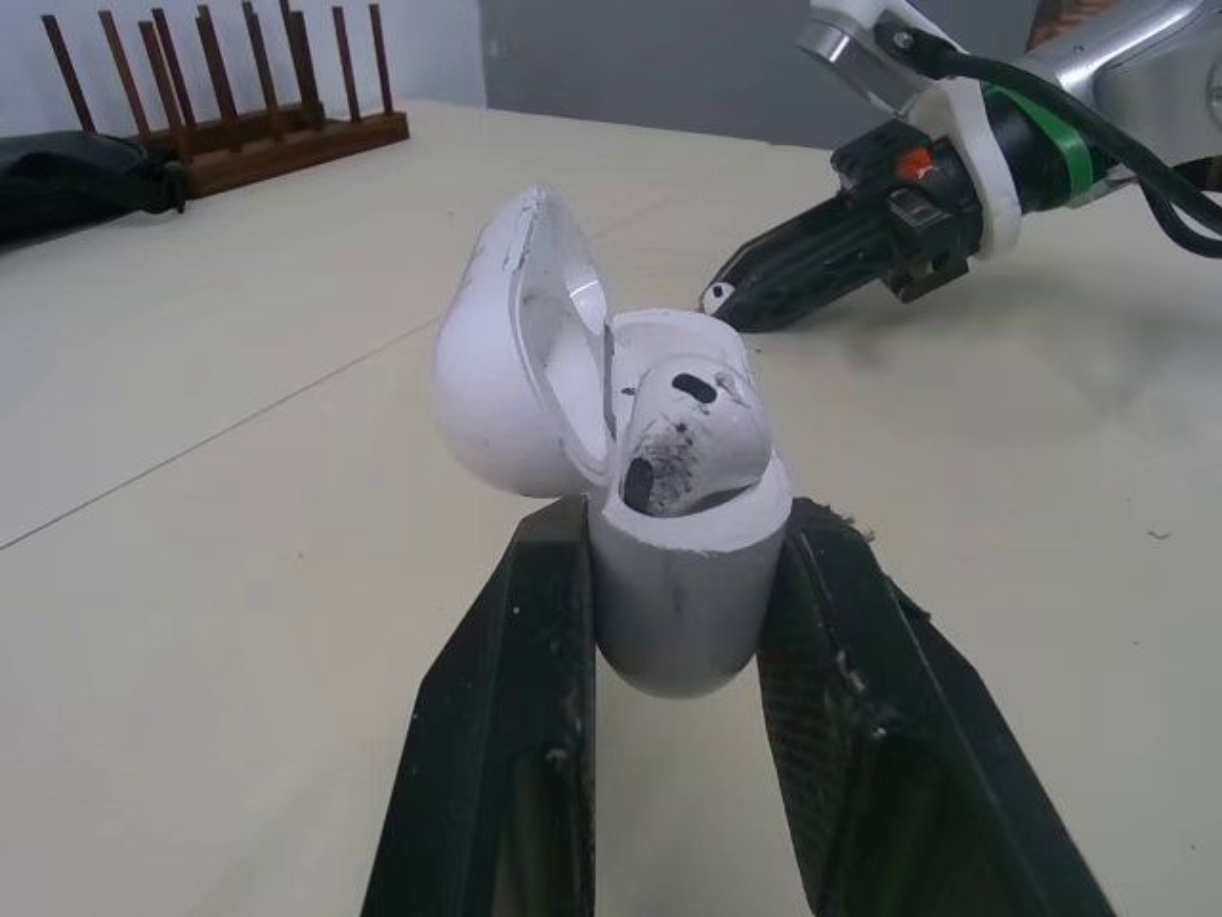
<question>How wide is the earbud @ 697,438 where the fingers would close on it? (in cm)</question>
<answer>1.4</answer>
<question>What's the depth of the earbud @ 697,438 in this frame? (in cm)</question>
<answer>7.0</answer>
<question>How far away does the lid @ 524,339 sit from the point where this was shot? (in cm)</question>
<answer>7.2</answer>
